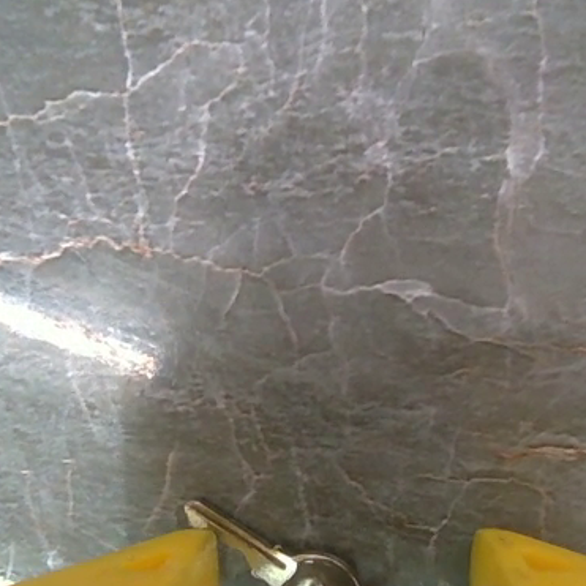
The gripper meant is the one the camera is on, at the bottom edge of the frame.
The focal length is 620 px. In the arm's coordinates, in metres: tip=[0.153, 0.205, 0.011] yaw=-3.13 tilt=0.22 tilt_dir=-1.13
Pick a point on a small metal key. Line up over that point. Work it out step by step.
Small metal key: at (239, 534)
Where the gripper would land: (345, 558)
Offset right in the picture: about -0.016 m
Offset up in the picture: about 0.004 m
Picture right, in the arm's axes = (cos(yaw), sin(yaw)) = (cos(-3.13), sin(-3.13)) = (-1.000, -0.012)
Picture up, in the arm's axes = (-sin(yaw), cos(yaw)) = (0.012, -1.000)
Move = offset right * picture right + offset up * picture up = -0.016 * (-1.000, -0.012) + 0.004 * (0.012, -1.000) = (0.016, -0.004) m
Target = tip + move = (0.153, 0.205) + (0.016, -0.004) = (0.169, 0.201) m
Length of the move = sqrt(0.016^2 + (-0.004)^2) = 0.016 m
Lined up before moving (within 0.02 m)? 0.016 < 0.02, so yes
